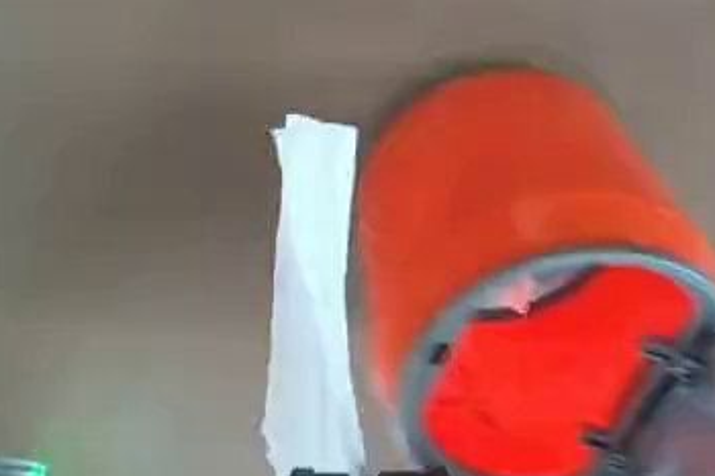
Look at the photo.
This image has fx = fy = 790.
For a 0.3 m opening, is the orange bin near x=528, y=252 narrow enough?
yes
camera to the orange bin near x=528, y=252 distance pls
~0.324 m
